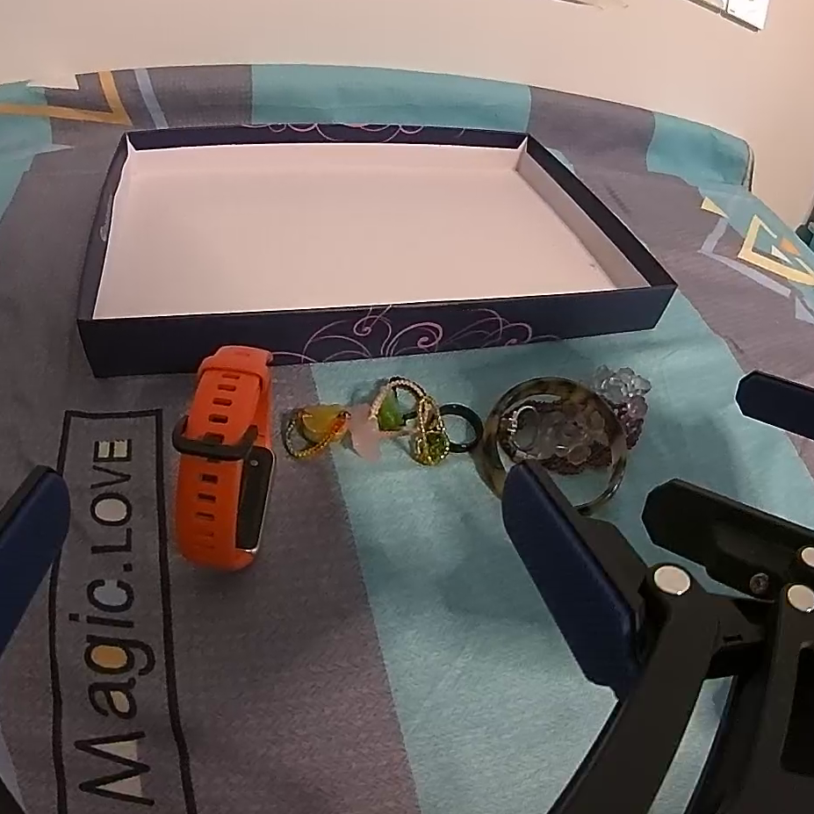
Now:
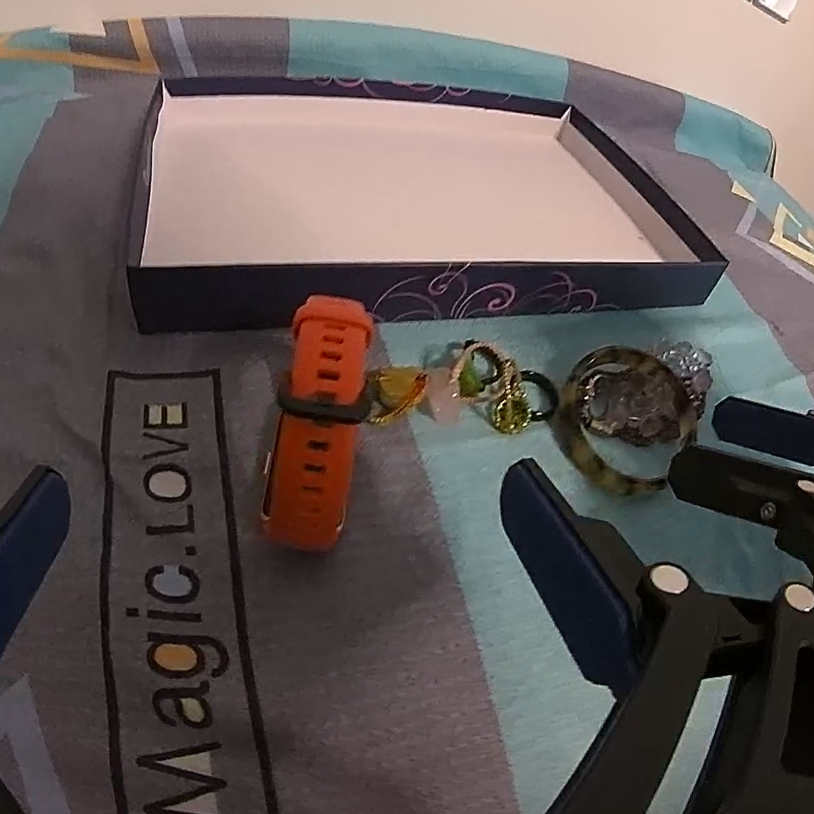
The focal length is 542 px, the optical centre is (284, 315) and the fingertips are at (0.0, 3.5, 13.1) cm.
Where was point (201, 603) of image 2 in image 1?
[134, 612]
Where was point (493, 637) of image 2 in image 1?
[398, 654]
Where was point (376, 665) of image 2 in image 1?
[284, 673]
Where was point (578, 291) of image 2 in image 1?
[510, 325]
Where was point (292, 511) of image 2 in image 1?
[191, 535]
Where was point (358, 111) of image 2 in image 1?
[314, 155]
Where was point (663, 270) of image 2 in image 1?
[607, 297]
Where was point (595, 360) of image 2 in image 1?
[521, 392]
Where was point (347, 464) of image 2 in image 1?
[234, 495]
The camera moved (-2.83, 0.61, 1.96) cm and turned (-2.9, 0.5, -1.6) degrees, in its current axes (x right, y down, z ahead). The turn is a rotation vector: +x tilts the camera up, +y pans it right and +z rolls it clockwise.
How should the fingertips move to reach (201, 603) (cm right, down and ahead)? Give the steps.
Match in image 1: (134, 612)
Lens distortion: too large to triangulate
Depth ≈ 13.0 cm
Right of the camera ≈ -2.2 cm
Down from the camera ≈ 7.8 cm
From the fingertips = (right, down, depth) - fingertips = (-2.2, 7.8, 13.0) - (0.0, 3.5, 13.1) = (-2.2, 4.3, -0.1) cm
Is that point where the fingertips would close? no
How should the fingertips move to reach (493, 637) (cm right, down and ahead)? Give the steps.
Match in image 1: (398, 654)
Lens distortion: too large to triangulate
Depth ≈ 12.5 cm
Right of the camera ≈ 5.9 cm
Down from the camera ≈ 9.1 cm
From the fingertips = (right, down, depth) - fingertips = (5.9, 9.1, 12.5) - (0.0, 3.5, 13.1) = (5.9, 5.6, -0.6) cm
Is that point where the fingertips would close? no
